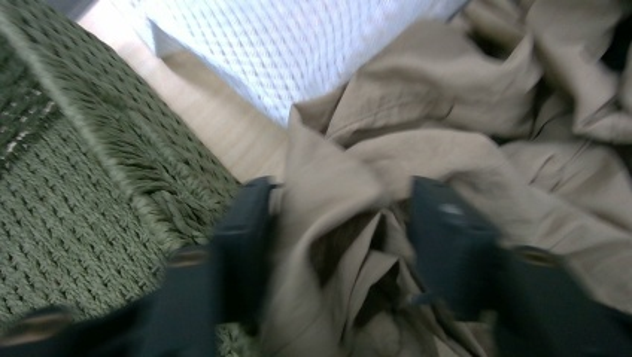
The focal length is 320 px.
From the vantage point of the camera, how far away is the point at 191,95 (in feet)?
0.862

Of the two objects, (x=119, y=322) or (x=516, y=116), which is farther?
(x=516, y=116)

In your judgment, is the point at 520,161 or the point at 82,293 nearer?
the point at 520,161

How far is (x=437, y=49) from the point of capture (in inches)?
6.91

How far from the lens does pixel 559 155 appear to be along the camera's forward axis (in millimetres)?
171

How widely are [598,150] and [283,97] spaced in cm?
17.8

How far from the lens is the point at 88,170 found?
265 mm

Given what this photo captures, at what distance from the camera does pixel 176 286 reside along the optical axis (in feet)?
0.201

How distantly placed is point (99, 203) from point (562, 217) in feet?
1.010

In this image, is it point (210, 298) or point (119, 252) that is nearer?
point (210, 298)

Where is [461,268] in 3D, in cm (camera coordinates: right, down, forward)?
(3.2, 2.0, 7.0)

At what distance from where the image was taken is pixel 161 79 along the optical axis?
0.905 ft

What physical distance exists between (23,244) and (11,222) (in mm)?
25

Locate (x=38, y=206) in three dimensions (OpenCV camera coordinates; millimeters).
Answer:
(-233, 23, 269)

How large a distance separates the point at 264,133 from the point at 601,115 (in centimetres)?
19.8

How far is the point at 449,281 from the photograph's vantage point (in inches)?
2.94

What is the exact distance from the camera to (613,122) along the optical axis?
0.162 metres

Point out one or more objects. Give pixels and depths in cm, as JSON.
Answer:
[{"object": "tan garment", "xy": [447, 112], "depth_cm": 18.0}]
